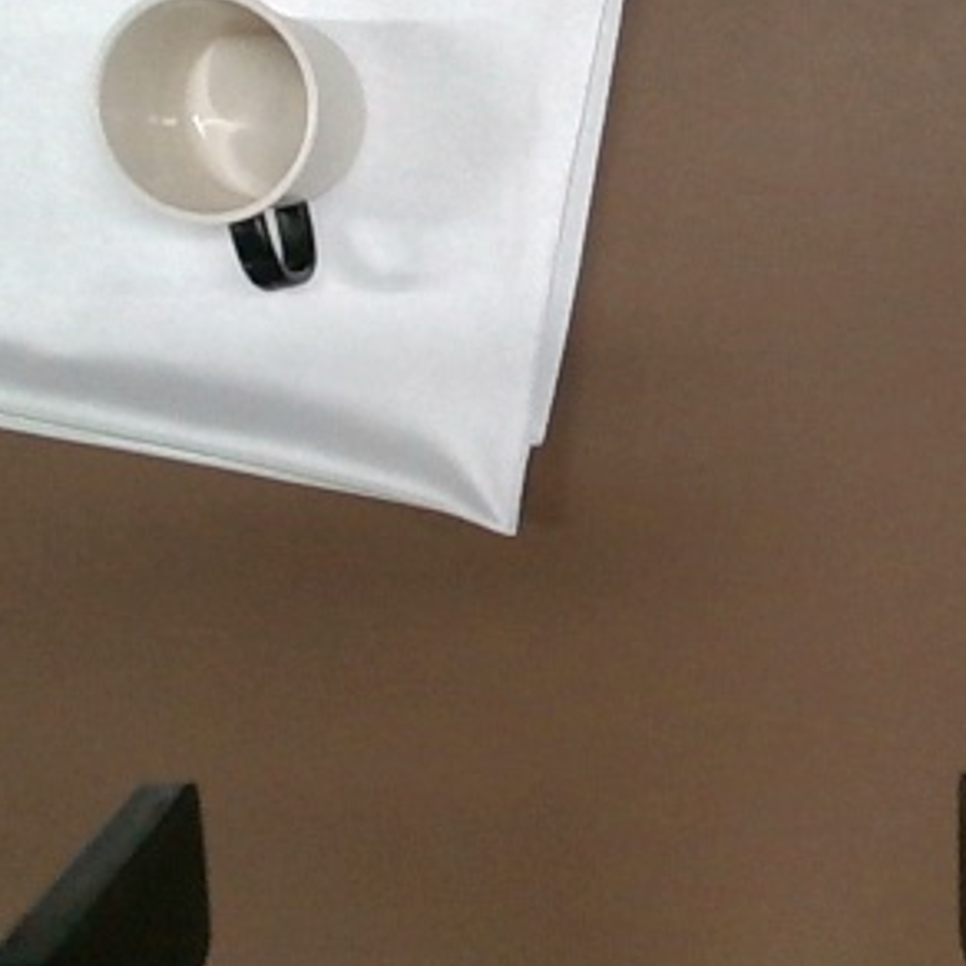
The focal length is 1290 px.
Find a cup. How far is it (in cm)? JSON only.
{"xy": [233, 110], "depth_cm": 59.2}
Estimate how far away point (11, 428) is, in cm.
61.7
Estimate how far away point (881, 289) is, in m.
0.585
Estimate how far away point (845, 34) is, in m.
0.573
